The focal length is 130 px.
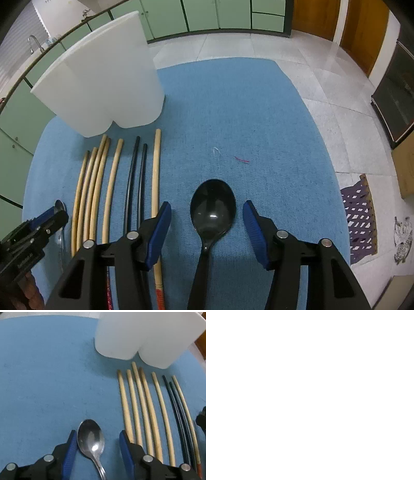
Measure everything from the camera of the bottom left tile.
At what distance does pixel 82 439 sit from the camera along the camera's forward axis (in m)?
0.102

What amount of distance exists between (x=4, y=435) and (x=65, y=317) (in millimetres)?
211

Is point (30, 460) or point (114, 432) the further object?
point (114, 432)

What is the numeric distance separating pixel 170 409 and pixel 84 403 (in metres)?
0.109

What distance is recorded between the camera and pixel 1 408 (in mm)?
98

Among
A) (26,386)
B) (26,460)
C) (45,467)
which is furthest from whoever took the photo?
(26,386)

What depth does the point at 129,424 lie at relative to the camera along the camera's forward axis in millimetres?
121

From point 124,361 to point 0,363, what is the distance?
0.163 m

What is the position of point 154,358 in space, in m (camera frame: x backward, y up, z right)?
(-0.181, 0.057, 0.078)

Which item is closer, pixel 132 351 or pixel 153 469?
pixel 153 469

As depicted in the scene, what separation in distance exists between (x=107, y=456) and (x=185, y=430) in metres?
0.110

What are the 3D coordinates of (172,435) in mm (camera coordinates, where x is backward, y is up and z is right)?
(-132, -45, 83)

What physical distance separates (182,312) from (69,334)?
15.9 cm

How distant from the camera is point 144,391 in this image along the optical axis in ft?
0.501

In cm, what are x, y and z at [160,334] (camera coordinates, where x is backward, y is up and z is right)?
(-15.1, 8.4, 7.8)

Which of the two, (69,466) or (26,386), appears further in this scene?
(26,386)

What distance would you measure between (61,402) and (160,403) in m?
0.114

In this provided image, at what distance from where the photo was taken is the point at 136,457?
0.076 metres

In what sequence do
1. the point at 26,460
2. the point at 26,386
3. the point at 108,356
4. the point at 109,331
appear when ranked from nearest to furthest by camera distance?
1. the point at 26,460
2. the point at 26,386
3. the point at 109,331
4. the point at 108,356

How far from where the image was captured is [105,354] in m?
0.169

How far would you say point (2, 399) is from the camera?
0.102 m

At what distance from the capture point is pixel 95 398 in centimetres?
13.0

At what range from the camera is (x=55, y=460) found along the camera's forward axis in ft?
0.224
